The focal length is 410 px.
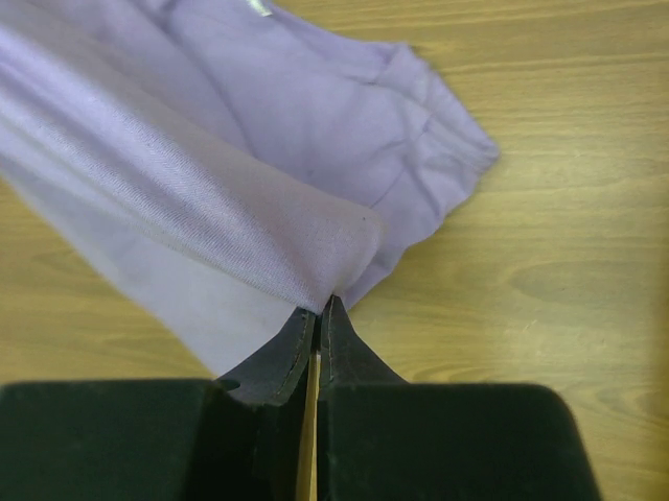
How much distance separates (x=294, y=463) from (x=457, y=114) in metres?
0.229

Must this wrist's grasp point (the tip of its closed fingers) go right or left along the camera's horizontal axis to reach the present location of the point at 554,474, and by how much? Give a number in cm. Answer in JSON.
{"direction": "right", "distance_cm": 2.1}

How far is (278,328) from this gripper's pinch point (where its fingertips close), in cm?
15.2

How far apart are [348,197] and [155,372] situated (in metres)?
0.211

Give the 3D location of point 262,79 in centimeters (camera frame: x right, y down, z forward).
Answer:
(-4.9, -11.6, 27.5)

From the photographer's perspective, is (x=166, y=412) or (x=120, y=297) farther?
(x=120, y=297)

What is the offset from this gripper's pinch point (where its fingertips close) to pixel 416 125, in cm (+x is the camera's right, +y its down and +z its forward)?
(5.1, -9.3, 8.8)

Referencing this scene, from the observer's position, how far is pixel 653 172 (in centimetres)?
22.5

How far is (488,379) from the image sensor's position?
0.262m

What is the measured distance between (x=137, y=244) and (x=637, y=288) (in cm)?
33.6

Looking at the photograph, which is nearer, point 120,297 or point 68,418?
point 68,418

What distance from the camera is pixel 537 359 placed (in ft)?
0.829

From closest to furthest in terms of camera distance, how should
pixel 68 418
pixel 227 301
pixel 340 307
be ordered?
pixel 68 418 → pixel 340 307 → pixel 227 301

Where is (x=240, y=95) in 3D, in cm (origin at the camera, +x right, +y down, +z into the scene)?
(-6.5, -10.8, 28.0)

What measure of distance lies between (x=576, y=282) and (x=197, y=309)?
256mm

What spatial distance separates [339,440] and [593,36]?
275 mm

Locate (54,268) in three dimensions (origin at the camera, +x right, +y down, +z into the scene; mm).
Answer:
(-235, 13, 341)

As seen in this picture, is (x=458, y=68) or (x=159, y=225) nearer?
(x=159, y=225)

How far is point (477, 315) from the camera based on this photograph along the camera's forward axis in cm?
25.9

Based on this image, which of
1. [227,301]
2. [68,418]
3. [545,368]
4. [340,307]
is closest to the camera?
[68,418]

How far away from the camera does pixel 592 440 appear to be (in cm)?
25.0

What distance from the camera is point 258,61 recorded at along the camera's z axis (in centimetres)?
27.4

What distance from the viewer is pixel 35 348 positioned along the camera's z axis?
35.8 centimetres

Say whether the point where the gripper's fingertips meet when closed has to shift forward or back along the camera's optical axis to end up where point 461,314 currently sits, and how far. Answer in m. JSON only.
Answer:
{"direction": "forward", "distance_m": 0.112}

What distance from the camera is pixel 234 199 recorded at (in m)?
0.140

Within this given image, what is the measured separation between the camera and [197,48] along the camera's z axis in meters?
0.281

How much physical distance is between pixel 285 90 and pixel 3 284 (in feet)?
0.997
